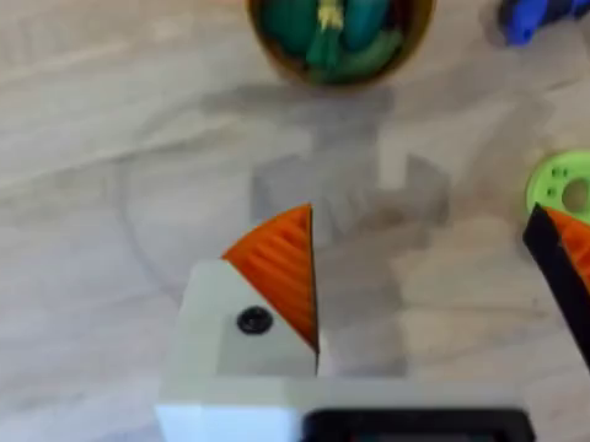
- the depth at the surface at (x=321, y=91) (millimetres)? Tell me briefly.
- From where the picture was taken, the surface at (x=321, y=91) is about 415 millimetres away.
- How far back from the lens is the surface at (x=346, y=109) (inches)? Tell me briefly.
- The z-distance from the camera to the surface at (x=346, y=109) is 16.4 inches.
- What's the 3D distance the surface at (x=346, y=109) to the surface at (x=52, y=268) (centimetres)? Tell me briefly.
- The surface at (x=52, y=268) lies at a distance from the surface at (x=346, y=109) of about 31.1 centimetres.
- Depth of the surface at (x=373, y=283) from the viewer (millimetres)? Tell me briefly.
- The range from the camera to the surface at (x=373, y=283) is 430 millimetres.
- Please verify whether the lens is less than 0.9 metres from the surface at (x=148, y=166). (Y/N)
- Y
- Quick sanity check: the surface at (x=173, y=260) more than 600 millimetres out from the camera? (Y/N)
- N
